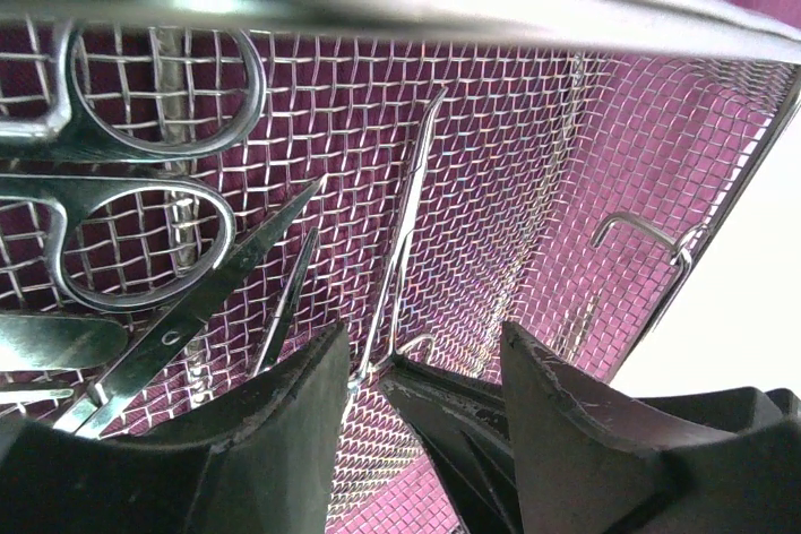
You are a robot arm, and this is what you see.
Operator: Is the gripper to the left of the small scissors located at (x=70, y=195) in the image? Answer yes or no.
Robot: No.
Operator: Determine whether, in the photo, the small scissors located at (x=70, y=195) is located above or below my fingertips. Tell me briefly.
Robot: The small scissors located at (x=70, y=195) appears above the fingertips in the photo.
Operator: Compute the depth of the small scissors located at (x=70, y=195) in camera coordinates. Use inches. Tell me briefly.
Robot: The small scissors located at (x=70, y=195) appears at a camera distance of 2.8 in.
